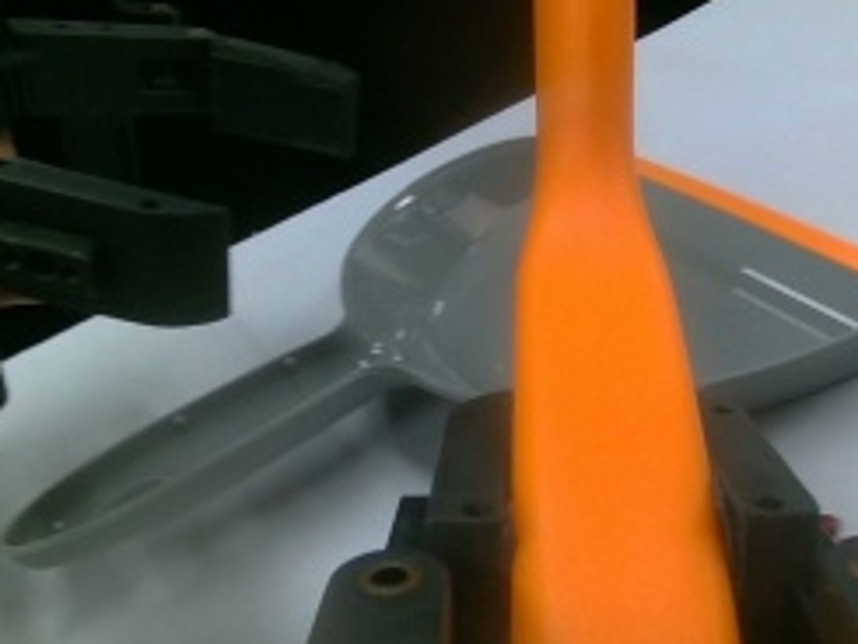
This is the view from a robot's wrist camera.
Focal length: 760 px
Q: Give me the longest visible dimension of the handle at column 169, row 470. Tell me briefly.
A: around 10 cm
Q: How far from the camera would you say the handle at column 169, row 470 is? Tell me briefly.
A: It's about 20 cm away.
